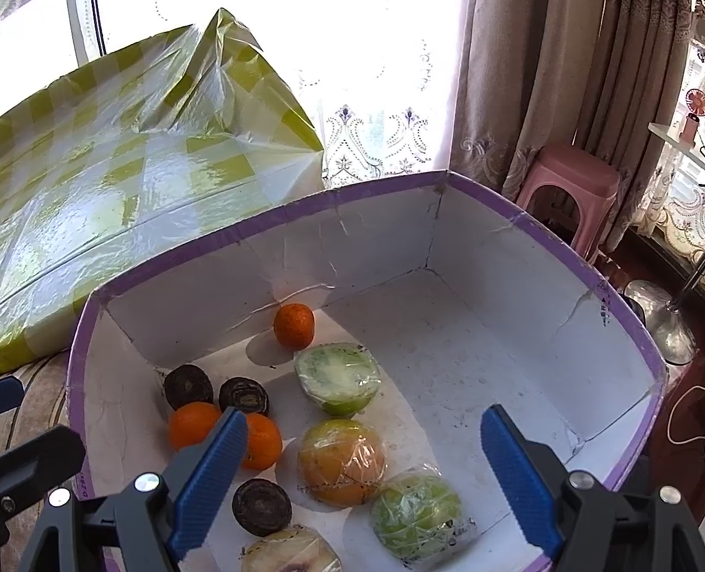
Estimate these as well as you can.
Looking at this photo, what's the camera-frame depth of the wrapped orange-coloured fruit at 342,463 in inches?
7.6 inches, roughly.

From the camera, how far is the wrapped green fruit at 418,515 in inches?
Depth: 6.5 inches.

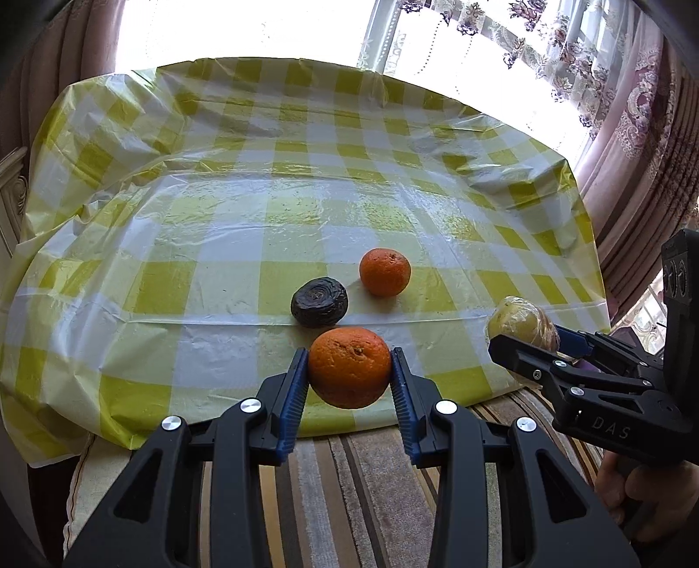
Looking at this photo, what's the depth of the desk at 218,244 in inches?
8.7 inches, roughly.

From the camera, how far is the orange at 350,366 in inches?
Depth: 4.0 inches.

